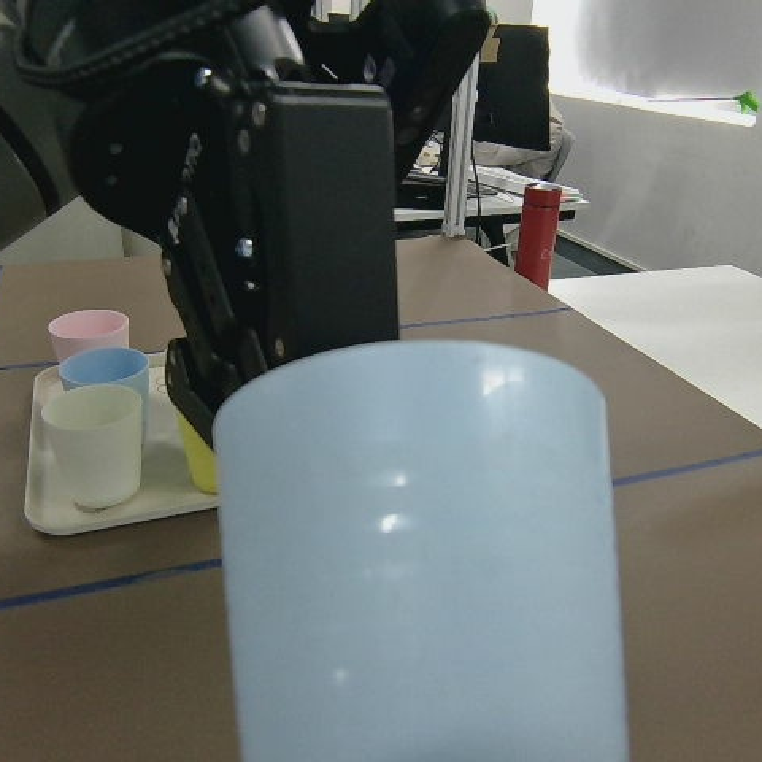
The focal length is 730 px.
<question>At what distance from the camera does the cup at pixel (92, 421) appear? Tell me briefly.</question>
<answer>Approximately 61.5 cm.</answer>
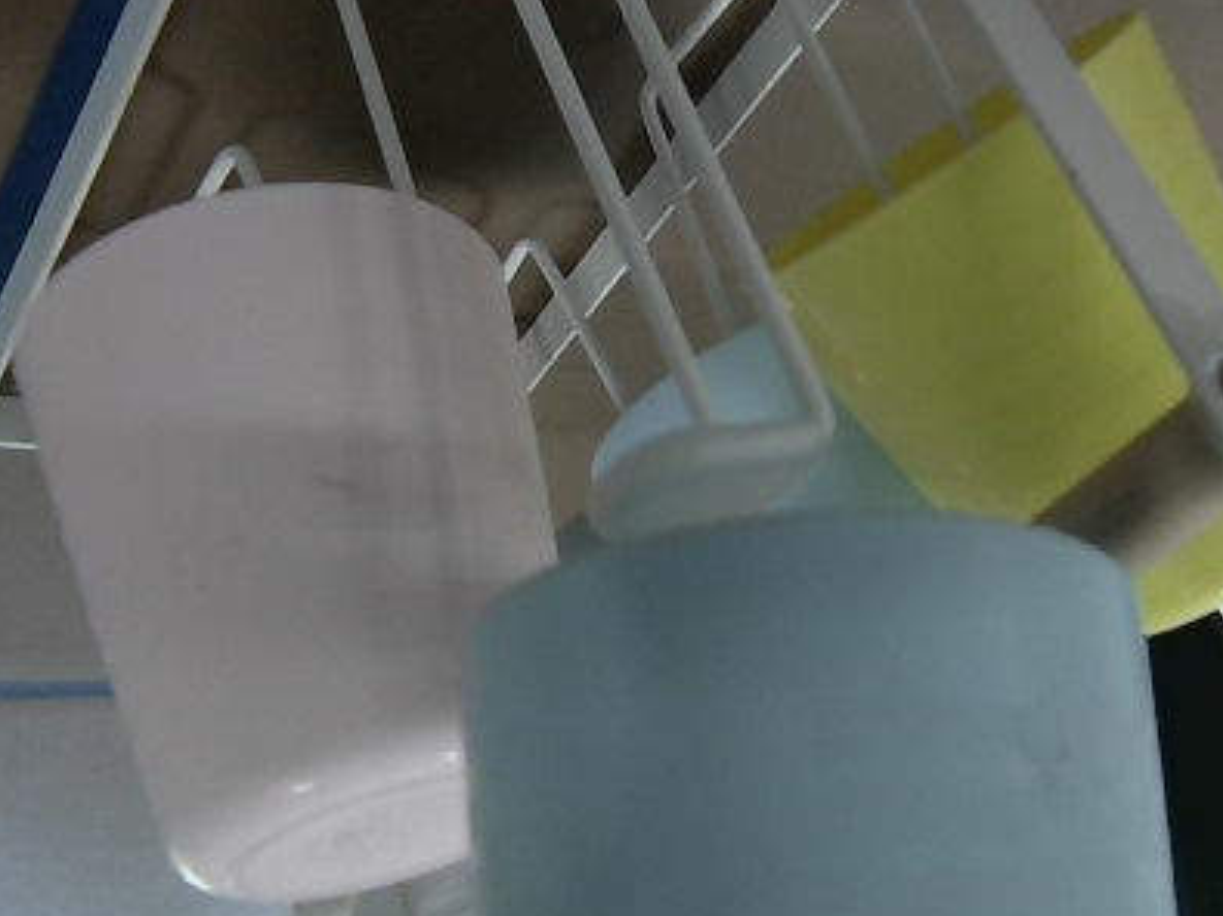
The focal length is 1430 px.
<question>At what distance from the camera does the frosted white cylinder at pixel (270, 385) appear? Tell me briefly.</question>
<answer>Approximately 18.8 cm.</answer>
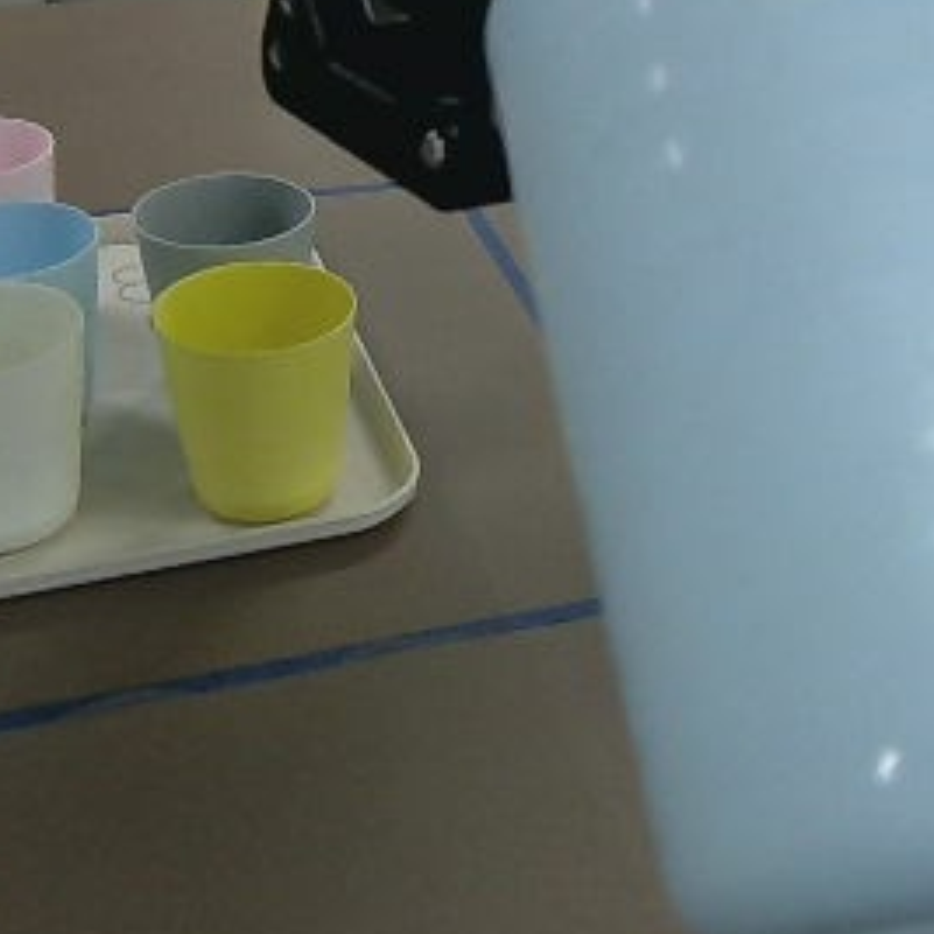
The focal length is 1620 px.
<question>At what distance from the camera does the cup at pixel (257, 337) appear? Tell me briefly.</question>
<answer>Approximately 65.0 cm.</answer>
